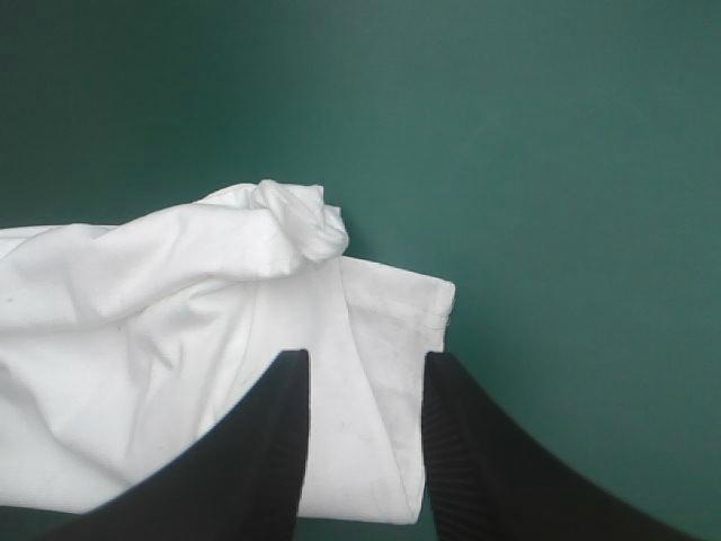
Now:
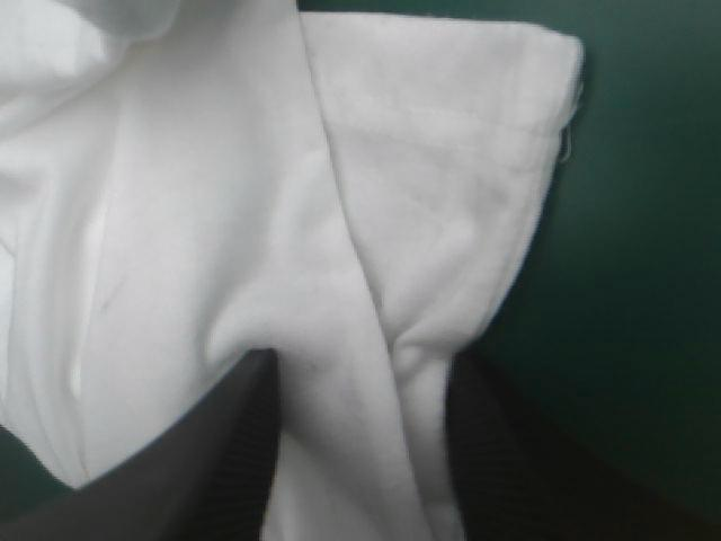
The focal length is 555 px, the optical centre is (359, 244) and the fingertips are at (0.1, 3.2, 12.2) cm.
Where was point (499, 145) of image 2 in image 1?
[427, 320]
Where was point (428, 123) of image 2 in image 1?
[394, 308]
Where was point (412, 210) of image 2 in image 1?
[383, 344]
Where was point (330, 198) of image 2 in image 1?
[348, 335]
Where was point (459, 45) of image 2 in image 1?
[412, 281]
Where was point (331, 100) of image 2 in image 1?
[350, 293]
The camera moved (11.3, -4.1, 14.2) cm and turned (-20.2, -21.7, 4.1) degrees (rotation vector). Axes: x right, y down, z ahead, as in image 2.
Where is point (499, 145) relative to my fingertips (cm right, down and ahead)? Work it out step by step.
Match in image 1: (427, 320)
Lens distortion: small
Corrected for the turn = (427, 320) rotated by (20.2, 21.7, -4.1) degrees = (667, 102)
Parallax in x = 667 - 499 = 168 px
Pixels from centre = 667 - 359 = 308 px
Depth = (focal length * move right - pixels from centre * move ahead) / parallax = (555 * 11.3 - 308 * 14.2) / 168 = (6271.5 - 4373.6) / 168 = 1897.9 / 168 = 11.3 cm
Right of the camera = (x - centre x) * depth / focal length = (499 - 359) * 11.3 / 555 = 2.9 cm
Down from the camera = (y - centre y) * depth / focal length = (145 - 244) * 11.3 / 555 = -2.0 cm
From the fingertips = (right, down, depth) - fingertips = (2.9, -2.0, 11.3) - (0.1, 3.2, 12.2) = (2.8, -5.2, -0.9) cm
Between the fingers? no
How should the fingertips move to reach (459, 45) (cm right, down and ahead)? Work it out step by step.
Match in image 1: (412, 281)
Lens distortion: small
Corrected for the turn = (412, 281) rotated by (20.2, 21.7, -4.1) degrees = (649, 57)
Parallax in x = 649 - 459 = 190 px
Pixels from centre = 649 - 359 = 290 px
Depth = (focal length * move right - pixels from centre * move ahead) / parallax = (555 * 11.3 - 290 * 14.2) / 190 = (6271.5 - 4118) / 190 = 2153.5 / 190 = 11.3 cm
Right of the camera = (x - centre x) * depth / focal length = (459 - 359) * 11.3 / 555 = 2.0 cm
Down from the camera = (y - centre y) * depth / focal length = (45 - 244) * 11.3 / 555 = -4.1 cm
From the fingertips = (right, down, depth) - fingertips = (2.0, -4.1, 11.3) - (0.1, 3.2, 12.2) = (1.9, -7.3, -0.9) cm
Between the fingers? no
